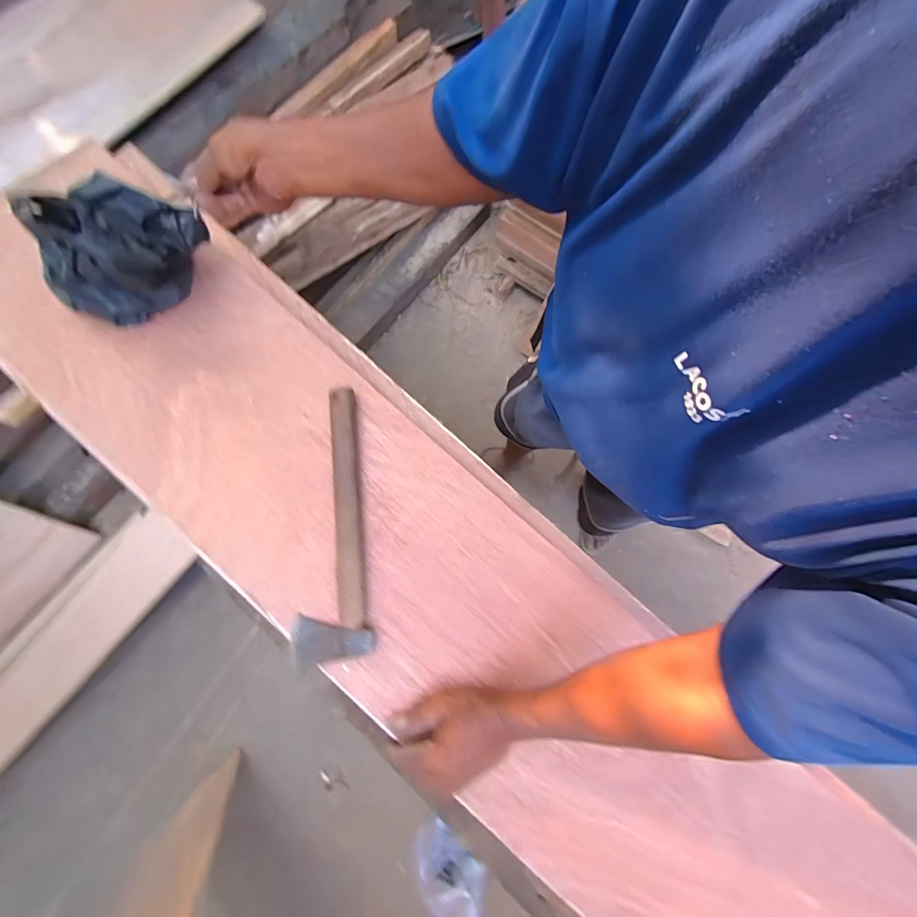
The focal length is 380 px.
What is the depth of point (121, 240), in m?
0.43
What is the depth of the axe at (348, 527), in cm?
48.8
